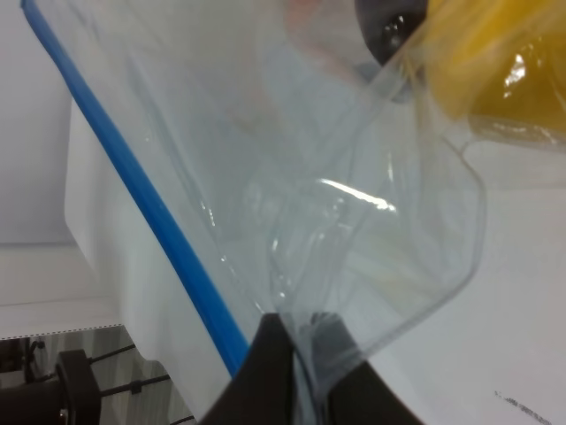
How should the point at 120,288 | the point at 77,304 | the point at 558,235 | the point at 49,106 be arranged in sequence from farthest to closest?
the point at 77,304, the point at 49,106, the point at 120,288, the point at 558,235

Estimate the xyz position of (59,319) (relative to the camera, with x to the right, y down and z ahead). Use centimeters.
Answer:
(-70.6, 33.0, 171.7)

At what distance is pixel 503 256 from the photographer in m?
0.197

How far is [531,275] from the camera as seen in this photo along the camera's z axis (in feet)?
0.616

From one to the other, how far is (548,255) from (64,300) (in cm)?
172.7

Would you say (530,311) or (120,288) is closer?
(530,311)

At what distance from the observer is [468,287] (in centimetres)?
20.9

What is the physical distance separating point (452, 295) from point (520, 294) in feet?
0.096

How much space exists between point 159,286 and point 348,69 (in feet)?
0.959

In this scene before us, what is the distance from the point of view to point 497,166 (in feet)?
0.655

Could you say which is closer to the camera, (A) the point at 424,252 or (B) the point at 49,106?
(A) the point at 424,252

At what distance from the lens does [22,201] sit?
959 millimetres

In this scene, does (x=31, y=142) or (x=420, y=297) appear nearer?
(x=420, y=297)

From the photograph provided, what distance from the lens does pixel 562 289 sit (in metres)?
0.178

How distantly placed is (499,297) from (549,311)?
1.9 cm

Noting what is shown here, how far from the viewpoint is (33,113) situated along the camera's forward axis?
82.9 centimetres

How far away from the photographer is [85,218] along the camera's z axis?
69.1cm

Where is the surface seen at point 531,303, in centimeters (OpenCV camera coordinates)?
(8.7, 3.0, 18.8)

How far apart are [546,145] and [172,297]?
0.337 metres

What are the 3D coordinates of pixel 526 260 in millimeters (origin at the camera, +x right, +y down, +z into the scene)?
(86, 16, 189)

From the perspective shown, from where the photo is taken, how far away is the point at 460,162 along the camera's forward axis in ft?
0.695

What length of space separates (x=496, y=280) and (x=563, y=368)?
0.037m

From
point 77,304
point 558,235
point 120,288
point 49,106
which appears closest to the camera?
point 558,235
